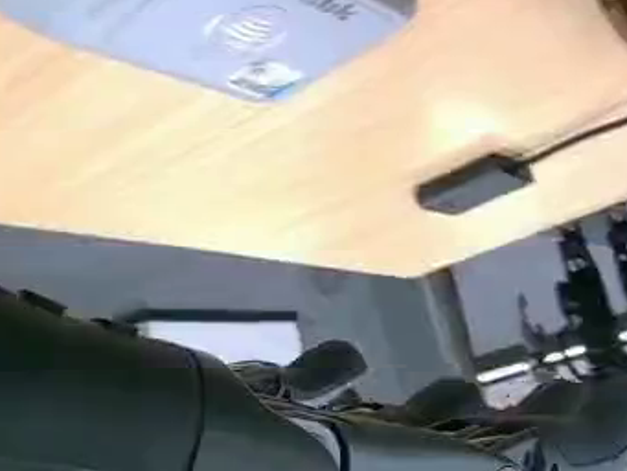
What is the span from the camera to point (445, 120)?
0.453 metres

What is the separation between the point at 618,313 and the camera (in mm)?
2297

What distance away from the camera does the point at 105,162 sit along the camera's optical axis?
1.419 feet

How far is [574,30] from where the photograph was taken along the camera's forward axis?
0.373 m

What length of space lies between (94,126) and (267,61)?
0.122m

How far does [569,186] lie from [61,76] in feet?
1.351

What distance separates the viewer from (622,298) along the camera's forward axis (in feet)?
7.631

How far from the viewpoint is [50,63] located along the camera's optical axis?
335 millimetres

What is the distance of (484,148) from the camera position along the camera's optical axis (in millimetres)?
507

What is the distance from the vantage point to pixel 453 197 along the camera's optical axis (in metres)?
0.554

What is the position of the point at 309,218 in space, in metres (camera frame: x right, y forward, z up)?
(0.000, 0.580, 0.013)

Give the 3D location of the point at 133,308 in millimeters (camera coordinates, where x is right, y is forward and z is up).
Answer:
(-788, 3805, -323)

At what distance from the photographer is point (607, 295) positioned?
7.668ft

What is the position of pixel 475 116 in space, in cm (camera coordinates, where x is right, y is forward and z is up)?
(9.6, 45.7, 7.0)
